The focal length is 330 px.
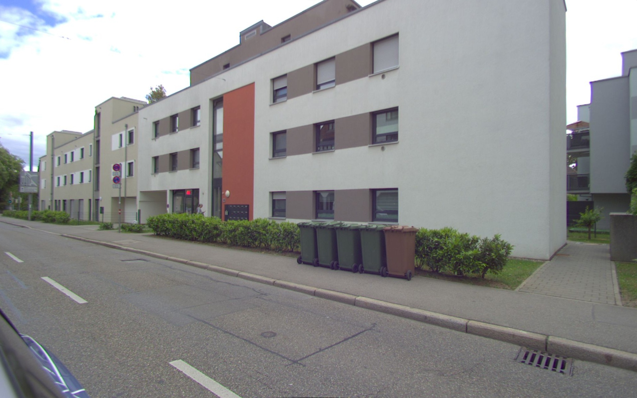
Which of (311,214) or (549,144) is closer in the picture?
(549,144)

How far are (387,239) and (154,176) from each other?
79.3ft

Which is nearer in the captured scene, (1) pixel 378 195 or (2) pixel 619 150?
(1) pixel 378 195

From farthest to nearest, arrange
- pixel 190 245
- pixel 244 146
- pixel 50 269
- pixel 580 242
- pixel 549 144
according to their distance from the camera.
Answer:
pixel 244 146 → pixel 580 242 → pixel 190 245 → pixel 549 144 → pixel 50 269

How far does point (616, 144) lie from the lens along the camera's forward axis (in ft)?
67.3

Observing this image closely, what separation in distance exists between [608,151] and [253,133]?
22.0 m

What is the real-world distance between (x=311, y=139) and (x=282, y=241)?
6575 mm

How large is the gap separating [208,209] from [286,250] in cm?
1200

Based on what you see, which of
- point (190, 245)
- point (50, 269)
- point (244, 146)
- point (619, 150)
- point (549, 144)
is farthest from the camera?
point (619, 150)

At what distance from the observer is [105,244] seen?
1385 centimetres

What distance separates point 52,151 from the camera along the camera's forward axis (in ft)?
166

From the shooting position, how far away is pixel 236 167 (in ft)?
63.3

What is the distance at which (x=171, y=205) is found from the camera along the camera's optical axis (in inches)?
976

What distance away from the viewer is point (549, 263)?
9.24 meters

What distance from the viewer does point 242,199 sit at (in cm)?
1883

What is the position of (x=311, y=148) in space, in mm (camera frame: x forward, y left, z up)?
(15389, 105, 2219)

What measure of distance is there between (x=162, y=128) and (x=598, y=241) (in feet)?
91.0

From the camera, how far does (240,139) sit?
1906 cm

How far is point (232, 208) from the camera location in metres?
19.2

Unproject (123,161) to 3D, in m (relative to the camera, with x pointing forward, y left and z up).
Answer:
(31.10, 17.90, 3.33)

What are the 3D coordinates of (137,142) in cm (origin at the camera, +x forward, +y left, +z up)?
(2912, 1551, 474)

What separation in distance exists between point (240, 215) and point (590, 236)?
17932mm

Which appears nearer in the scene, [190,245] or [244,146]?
[190,245]
